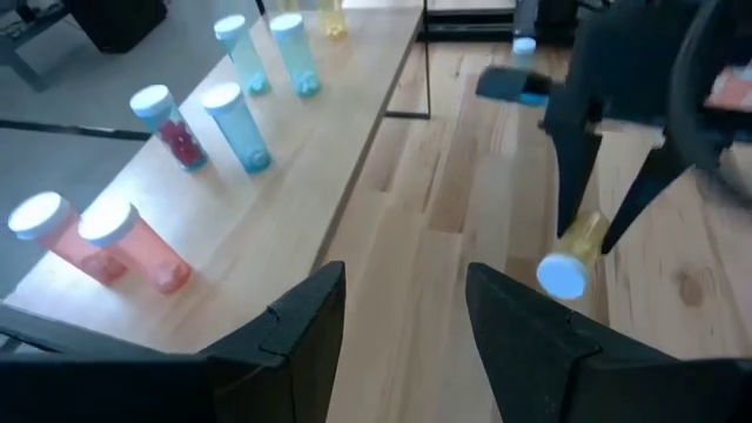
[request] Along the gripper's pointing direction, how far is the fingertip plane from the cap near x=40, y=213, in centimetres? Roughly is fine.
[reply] 9 cm
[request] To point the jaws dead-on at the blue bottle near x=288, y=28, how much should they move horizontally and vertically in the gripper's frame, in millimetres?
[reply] 80 mm left and 90 mm up
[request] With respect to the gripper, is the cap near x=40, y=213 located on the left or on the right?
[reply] left
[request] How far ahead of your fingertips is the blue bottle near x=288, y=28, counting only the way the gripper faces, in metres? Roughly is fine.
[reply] 0.22 m
